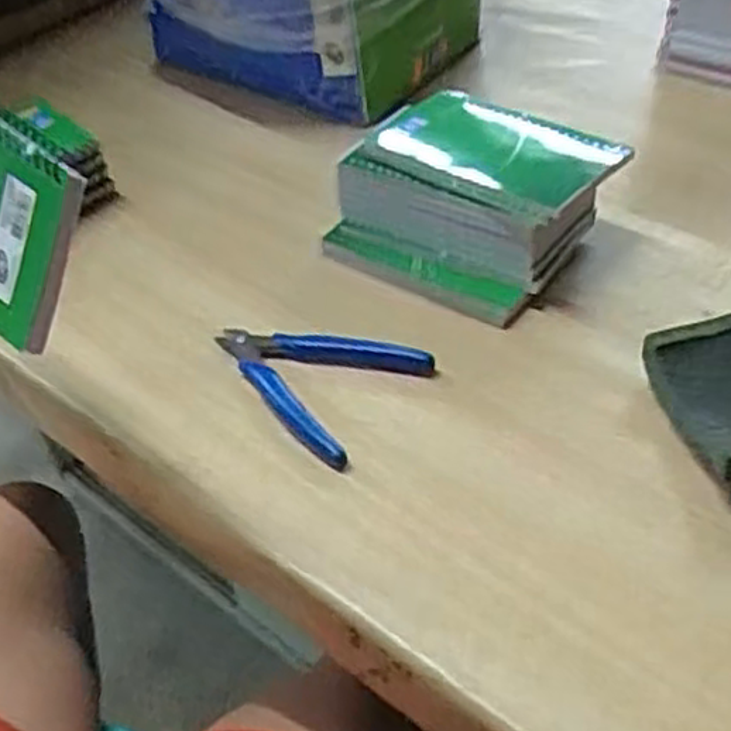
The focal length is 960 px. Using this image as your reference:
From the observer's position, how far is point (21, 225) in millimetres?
386

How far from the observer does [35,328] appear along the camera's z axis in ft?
1.309

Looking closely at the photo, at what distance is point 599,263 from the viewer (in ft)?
1.936

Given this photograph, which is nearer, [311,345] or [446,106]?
[311,345]

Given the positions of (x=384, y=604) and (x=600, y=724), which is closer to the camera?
(x=600, y=724)

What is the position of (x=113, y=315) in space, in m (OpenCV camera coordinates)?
(-0.154, -0.030, 0.584)

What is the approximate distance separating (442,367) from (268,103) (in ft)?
1.071

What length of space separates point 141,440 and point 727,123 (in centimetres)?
46.6

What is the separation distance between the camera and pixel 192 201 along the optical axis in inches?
26.12

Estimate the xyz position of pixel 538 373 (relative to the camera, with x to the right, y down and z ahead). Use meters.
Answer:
(0.093, 0.005, 0.525)

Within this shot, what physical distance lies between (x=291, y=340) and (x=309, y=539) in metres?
0.137

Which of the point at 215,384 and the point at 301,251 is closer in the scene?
the point at 215,384

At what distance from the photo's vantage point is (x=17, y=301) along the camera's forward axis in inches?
15.60

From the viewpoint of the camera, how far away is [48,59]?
81.7 cm

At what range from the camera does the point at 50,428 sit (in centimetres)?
58.3

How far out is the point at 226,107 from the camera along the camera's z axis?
2.507 ft

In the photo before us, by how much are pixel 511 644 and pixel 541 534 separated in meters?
0.061

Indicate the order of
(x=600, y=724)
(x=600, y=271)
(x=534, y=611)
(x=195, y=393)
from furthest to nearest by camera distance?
(x=600, y=271) > (x=195, y=393) > (x=534, y=611) > (x=600, y=724)

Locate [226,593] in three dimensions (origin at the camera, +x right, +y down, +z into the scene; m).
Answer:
(-0.213, 0.349, 1.441)

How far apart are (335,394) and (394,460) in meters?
0.059

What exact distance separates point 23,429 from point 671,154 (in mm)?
1262

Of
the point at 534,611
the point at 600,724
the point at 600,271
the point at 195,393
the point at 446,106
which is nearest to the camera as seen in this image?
the point at 600,724

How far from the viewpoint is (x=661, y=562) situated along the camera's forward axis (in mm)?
426
